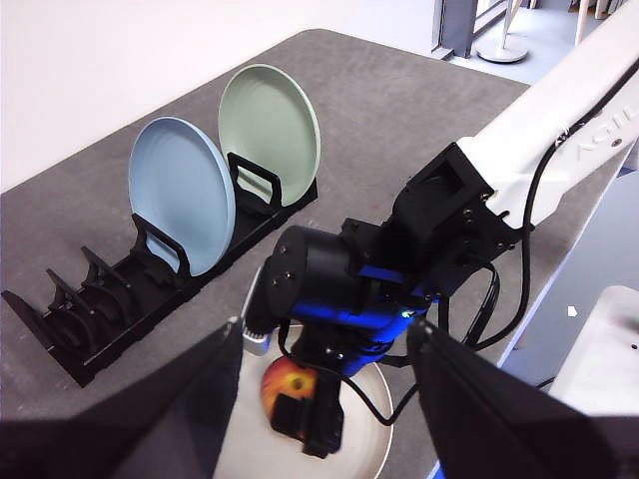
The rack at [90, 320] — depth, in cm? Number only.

54.7

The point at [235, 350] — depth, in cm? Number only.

11.8

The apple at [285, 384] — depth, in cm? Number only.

46.1

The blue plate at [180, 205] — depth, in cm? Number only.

60.5

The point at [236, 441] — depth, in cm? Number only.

45.1

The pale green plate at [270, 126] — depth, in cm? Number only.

65.9

